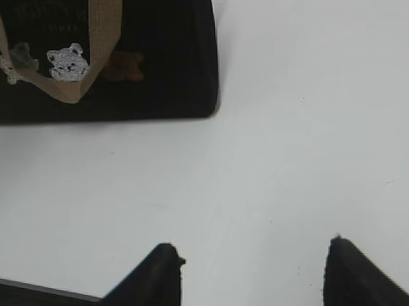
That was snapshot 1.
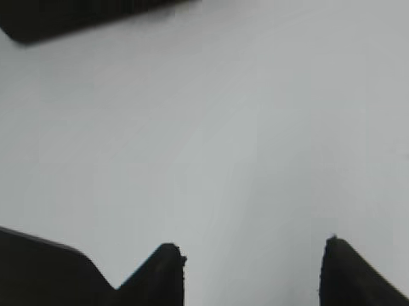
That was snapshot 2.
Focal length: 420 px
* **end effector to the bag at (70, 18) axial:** 29 cm.
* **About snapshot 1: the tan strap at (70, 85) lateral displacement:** 16 cm to the left.
